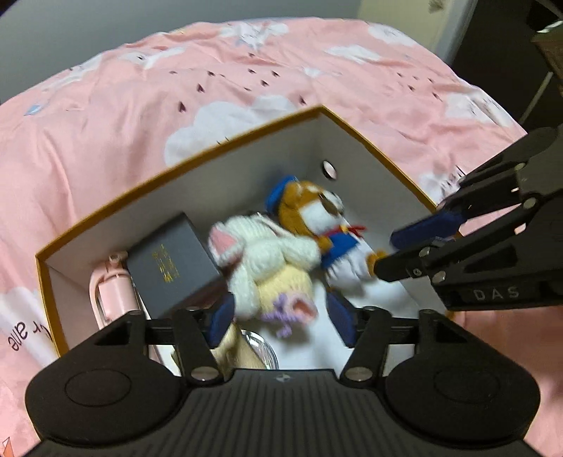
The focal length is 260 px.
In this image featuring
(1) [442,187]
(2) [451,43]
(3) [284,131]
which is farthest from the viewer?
(2) [451,43]

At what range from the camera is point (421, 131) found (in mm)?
412

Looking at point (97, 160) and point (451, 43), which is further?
point (451, 43)

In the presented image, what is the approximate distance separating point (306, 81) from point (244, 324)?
0.375 metres

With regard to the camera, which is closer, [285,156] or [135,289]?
[135,289]

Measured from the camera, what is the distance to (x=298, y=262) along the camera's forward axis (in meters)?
0.204

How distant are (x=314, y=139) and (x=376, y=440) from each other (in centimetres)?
27.1

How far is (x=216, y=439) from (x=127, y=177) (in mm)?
289

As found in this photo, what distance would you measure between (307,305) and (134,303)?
0.478 feet

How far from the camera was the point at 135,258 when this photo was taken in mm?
210

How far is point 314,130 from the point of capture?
0.257 meters

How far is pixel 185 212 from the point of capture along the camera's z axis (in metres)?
0.232

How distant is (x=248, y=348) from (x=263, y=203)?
0.176 m

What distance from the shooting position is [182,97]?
289 millimetres

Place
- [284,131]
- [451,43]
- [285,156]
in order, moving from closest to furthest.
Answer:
[284,131] < [285,156] < [451,43]

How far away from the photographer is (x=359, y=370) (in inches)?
2.42

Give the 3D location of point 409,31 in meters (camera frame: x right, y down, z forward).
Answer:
(1.005, -1.612, 1.435)

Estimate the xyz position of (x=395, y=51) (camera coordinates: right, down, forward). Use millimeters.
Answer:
(349, -568, 616)

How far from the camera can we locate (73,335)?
13.9cm

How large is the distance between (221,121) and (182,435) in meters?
0.333

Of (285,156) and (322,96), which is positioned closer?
(285,156)

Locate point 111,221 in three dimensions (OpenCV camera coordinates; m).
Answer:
(-0.138, -0.010, 0.178)

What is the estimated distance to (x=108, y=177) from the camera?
24.0cm
